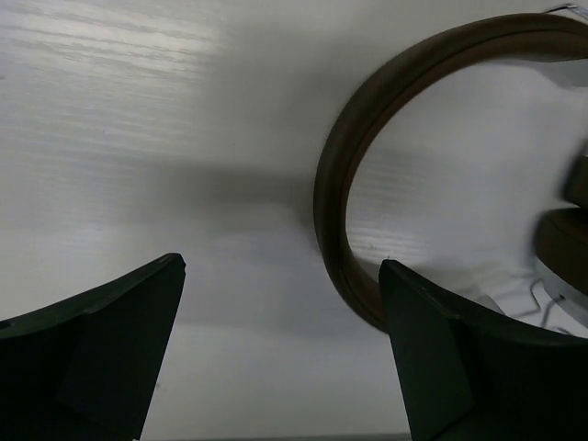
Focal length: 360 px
1. Please determine how far apart the brown headband located at (342, 202) and the spot at pixel (503, 280) are. Tell me briefly.
12.4 centimetres
2. How far is the spot at pixel (196, 149) from me, looking through this camera? Answer in a sentence.
I'd say 15.4 centimetres.
3. the depth at the brown headband located at (342, 202)? Tell me briefly.
15.1 centimetres.
4. Report the depth value at the spot at pixel (99, 75). Tell me briefly.
Roughly 13.8 centimetres.
5. At what distance from the camera does the spot at pixel (509, 223) appear? Answer in a sentence.
It's about 19.3 centimetres away.
6. How far does the camera sit from the spot at pixel (188, 202)? Answer in a sentence.
That's 16.2 centimetres.
